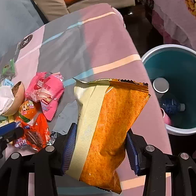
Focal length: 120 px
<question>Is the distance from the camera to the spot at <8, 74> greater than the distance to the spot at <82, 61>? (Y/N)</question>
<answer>Y</answer>
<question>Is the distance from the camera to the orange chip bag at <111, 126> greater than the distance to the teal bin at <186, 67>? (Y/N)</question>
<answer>N</answer>
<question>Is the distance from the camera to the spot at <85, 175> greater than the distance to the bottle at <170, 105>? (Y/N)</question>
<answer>N</answer>
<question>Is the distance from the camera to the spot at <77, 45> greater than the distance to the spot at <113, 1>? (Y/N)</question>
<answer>N</answer>
